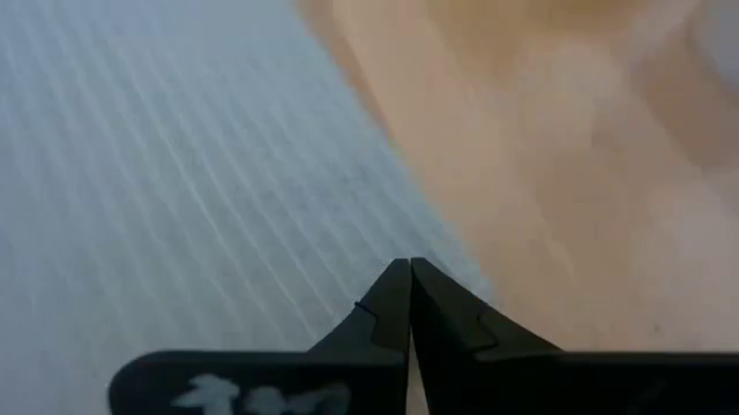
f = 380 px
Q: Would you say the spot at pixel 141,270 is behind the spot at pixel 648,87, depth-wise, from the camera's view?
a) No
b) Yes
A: a) No
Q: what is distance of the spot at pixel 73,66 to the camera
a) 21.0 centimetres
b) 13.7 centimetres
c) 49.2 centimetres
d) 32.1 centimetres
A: b) 13.7 centimetres
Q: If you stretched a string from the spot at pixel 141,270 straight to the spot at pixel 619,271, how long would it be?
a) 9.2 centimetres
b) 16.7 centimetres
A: b) 16.7 centimetres
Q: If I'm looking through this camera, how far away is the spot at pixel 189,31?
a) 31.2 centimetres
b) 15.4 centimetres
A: b) 15.4 centimetres
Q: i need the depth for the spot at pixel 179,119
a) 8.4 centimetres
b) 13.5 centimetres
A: b) 13.5 centimetres
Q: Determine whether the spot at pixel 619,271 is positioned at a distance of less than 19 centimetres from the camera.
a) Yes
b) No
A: a) Yes
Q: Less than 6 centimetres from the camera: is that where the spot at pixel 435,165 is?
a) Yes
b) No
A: b) No
